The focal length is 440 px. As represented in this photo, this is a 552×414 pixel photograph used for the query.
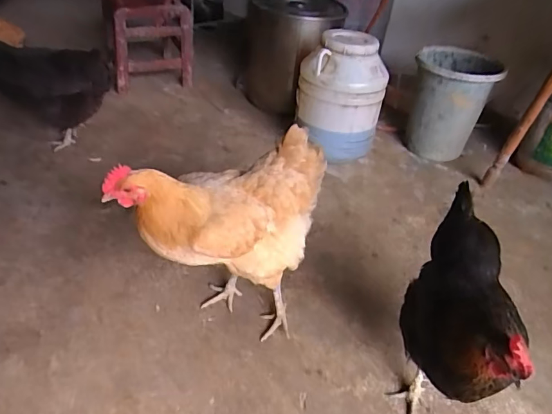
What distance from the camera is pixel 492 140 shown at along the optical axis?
158.4 cm

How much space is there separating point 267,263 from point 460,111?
90.0cm

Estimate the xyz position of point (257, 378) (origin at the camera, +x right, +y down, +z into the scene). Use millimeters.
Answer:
(-32, 297, 760)

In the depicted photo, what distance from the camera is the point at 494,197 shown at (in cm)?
135.4

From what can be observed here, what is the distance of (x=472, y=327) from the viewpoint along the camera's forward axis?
0.541 meters

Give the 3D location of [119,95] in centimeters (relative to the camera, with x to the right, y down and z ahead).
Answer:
(-57.8, -41.2, 161.8)

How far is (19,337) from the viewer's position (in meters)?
0.784

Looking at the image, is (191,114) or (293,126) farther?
(191,114)

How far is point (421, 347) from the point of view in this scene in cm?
64.0

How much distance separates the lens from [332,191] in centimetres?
124.3

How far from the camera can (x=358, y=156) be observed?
1336mm

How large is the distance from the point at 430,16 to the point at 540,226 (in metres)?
0.932

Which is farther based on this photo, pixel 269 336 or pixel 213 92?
pixel 213 92

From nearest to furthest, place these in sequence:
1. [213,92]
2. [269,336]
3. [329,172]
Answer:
1. [269,336]
2. [329,172]
3. [213,92]

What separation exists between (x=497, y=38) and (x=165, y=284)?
141.7 cm

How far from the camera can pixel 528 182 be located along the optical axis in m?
1.390

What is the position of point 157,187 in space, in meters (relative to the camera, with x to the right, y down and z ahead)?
(-0.173, -0.029, 0.644)

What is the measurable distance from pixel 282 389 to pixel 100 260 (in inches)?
19.37

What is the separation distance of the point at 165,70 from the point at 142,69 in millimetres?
106

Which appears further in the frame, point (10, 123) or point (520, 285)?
point (10, 123)

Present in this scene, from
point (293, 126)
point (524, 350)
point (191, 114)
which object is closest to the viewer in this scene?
point (524, 350)

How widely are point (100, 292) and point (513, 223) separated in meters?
1.110

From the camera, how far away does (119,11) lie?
1.497 meters
